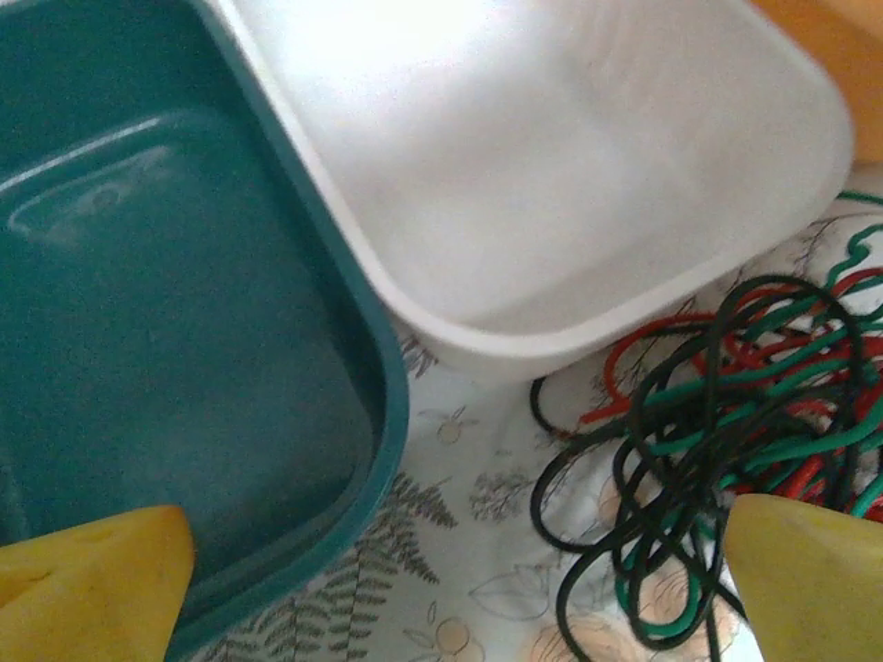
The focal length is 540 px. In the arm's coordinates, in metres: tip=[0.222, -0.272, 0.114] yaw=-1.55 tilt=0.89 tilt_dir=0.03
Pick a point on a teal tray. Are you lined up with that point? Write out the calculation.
Teal tray: pixel (200, 357)
Spot straight below the gripper: (461, 556)
Offset right in the picture ≈ -0.102 m
Offset up in the picture ≈ 0.075 m
Picture right, in the arm's axes = (cos(yaw), sin(yaw)) = (cos(-1.55), sin(-1.55)) = (0.021, -1.000)
Picture up, in the arm's axes = (-sin(yaw), cos(yaw)) = (1.000, 0.021)
Move = offset right * picture right + offset up * picture up = -0.102 * (0.021, -1.000) + 0.075 * (1.000, 0.021) = (0.073, 0.104) m
New position = tip + move = (0.222, -0.272) + (0.073, 0.104) = (0.295, -0.168) m
Distance to move = sqrt(0.073^2 + 0.104^2) = 0.127 m
Lined up (within 0.02 m)? 0.127 >= 0.02, so no
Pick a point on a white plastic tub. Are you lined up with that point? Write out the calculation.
White plastic tub: pixel (538, 171)
Spot straight below the gripper: (461, 556)
Offset right in the picture ≈ 0.039 m
Offset up in the picture ≈ 0.160 m
Picture right, in the arm's axes = (cos(yaw), sin(yaw)) = (cos(-1.55), sin(-1.55)) = (0.021, -1.000)
Picture up, in the arm's axes = (-sin(yaw), cos(yaw)) = (1.000, 0.021)
Move = offset right * picture right + offset up * picture up = 0.039 * (0.021, -1.000) + 0.160 * (1.000, 0.021) = (0.161, -0.036) m
New position = tip + move = (0.222, -0.272) + (0.161, -0.036) = (0.383, -0.308) m
Distance to move = sqrt(0.161^2 + (-0.036)^2) = 0.165 m
Lined up (within 0.02 m)? 0.165 >= 0.02, so no
